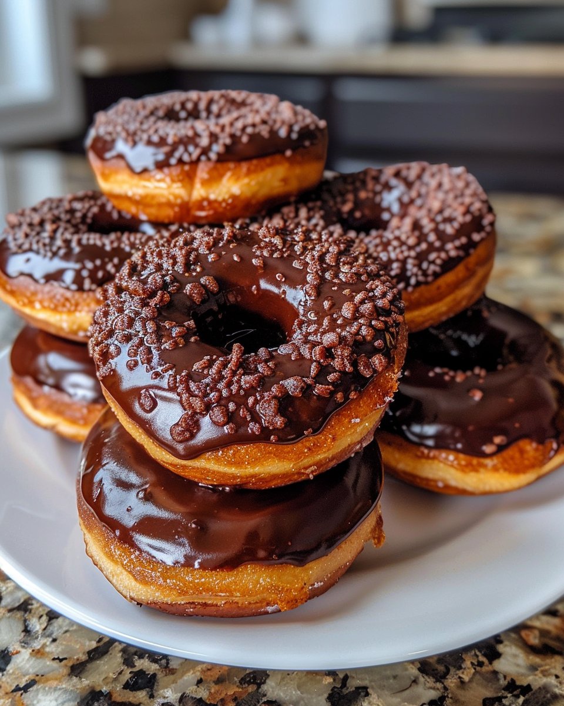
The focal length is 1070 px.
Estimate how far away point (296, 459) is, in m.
0.30
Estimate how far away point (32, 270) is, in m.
0.38
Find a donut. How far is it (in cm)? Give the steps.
Pixel: (250, 353)
Edge pixels: (91, 353), (405, 347)
Apparent span = √((405 - 91)² + (353 - 347)²) = 314 px
Physical span ≈ 8.9 cm
Depth = focal length × physical span / apparent span = 1070 × 8.9 / 314 = 30.3 cm
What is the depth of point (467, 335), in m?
0.40
